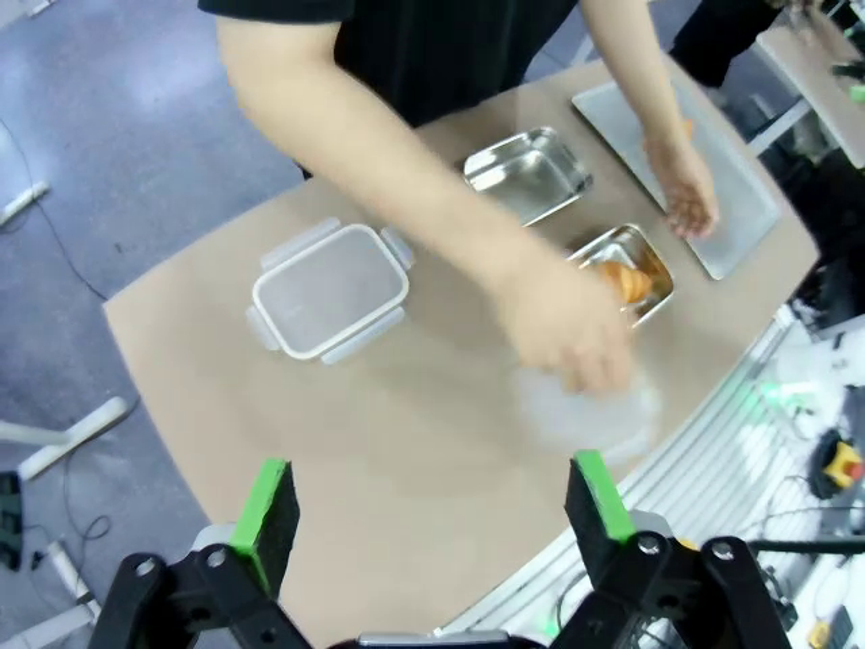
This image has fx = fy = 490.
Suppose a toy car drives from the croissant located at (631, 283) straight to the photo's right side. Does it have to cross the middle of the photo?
no

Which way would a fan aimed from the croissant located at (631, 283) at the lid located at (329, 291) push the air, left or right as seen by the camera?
left

